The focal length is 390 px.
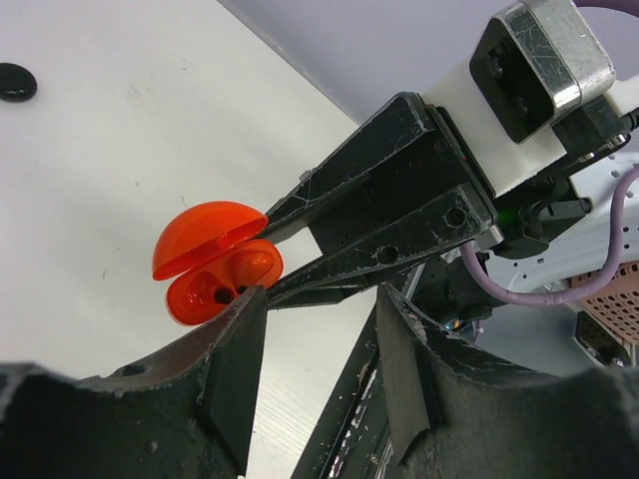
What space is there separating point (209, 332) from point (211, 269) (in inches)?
2.27

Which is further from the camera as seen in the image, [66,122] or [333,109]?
[333,109]

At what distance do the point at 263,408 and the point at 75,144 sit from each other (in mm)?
393

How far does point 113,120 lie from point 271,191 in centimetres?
22.9

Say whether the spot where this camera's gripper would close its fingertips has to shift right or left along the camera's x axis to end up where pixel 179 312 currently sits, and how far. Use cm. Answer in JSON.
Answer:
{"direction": "left", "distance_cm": 5.3}

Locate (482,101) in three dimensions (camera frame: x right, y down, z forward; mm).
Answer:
(66, -58, 163)

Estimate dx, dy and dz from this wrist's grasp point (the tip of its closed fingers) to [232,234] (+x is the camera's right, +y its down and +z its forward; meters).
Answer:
(-0.032, -0.021, -0.004)

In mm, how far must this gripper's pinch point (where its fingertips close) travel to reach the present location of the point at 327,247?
79

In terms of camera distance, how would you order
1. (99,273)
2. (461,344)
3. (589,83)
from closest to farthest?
(461,344) < (589,83) < (99,273)

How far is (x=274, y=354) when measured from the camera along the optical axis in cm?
48.9

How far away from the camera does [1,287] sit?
38.1 centimetres

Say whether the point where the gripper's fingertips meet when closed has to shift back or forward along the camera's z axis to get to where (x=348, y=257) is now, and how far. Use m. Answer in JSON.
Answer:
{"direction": "forward", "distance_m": 0.026}

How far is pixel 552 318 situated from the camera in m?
0.796

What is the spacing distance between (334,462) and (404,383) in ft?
1.467

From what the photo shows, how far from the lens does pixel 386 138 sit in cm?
16.9

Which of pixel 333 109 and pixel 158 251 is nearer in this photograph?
pixel 158 251

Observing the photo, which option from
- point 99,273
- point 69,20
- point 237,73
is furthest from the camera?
point 237,73

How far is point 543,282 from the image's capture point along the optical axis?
0.470m

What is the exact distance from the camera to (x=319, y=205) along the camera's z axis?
0.181 meters

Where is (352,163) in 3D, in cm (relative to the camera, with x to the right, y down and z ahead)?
(1.2, -3.4, 17.6)

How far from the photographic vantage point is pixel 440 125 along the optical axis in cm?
16.8

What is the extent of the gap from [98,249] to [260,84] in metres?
0.388

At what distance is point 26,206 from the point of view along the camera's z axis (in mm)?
421

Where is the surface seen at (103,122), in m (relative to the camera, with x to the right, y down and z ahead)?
(-0.290, -0.152, 0.503)

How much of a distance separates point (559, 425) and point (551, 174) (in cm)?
22.1

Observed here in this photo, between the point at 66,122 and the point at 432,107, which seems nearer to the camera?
the point at 432,107

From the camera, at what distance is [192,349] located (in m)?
0.084
